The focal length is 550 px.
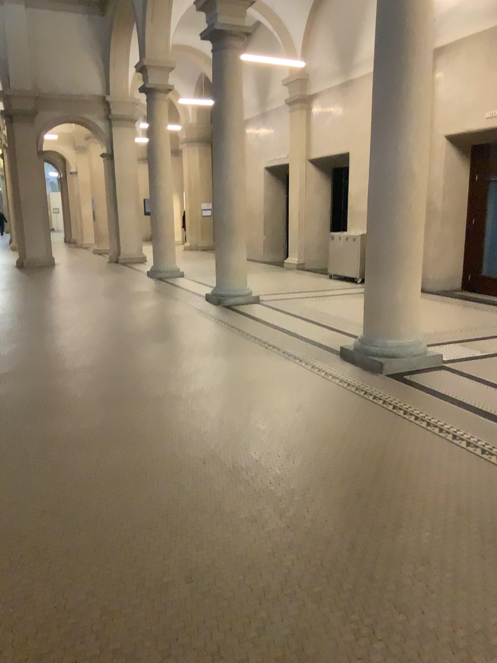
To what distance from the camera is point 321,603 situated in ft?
7.11

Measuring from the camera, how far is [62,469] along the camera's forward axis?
3289 millimetres

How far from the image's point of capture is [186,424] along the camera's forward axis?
13.1 ft

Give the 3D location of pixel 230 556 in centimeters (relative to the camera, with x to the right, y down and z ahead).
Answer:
(-8, 104, 246)

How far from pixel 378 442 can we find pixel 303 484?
30.1 inches

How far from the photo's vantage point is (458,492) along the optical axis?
2988 mm

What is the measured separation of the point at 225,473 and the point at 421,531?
114cm

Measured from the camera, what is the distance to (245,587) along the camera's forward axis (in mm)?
2258

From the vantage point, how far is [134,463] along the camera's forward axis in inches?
133

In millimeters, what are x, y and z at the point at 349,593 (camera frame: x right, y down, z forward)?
(413, 1088, 2223)

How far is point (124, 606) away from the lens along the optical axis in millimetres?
2160

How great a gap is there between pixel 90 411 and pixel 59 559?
6.08 feet

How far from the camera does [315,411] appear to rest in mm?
4199

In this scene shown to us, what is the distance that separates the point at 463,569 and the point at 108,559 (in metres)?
1.55

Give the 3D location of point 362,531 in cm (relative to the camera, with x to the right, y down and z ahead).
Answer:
(55, 99, 264)

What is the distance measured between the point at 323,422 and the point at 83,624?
2.29 meters

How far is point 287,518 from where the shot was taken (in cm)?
276
